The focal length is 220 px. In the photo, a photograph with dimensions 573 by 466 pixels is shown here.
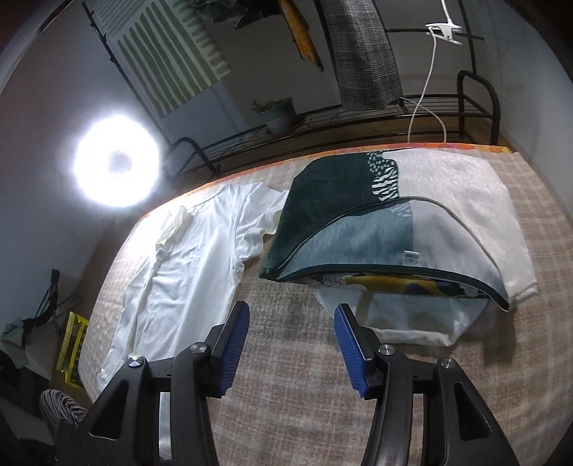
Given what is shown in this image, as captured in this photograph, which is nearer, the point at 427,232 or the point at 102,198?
the point at 427,232

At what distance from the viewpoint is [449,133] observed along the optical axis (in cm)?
75.9

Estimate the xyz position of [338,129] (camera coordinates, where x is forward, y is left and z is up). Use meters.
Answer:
(0.707, -0.179, 0.437)

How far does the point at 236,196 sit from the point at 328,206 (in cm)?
24.4

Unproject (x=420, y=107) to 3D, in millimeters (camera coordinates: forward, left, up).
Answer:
(584, -489, 526)

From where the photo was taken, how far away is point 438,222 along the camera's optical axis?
0.539 ft

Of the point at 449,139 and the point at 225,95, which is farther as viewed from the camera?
the point at 225,95

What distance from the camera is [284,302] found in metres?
0.24

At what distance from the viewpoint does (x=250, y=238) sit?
0.32 m

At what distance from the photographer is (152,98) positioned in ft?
2.28

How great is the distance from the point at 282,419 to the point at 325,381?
57mm

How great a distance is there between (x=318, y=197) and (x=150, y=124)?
111.7cm

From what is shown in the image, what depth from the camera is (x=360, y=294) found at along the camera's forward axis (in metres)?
0.19

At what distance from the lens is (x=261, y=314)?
0.793 feet

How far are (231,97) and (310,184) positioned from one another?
1.34 m

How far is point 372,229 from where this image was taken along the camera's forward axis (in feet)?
0.62

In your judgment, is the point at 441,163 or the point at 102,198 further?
the point at 102,198
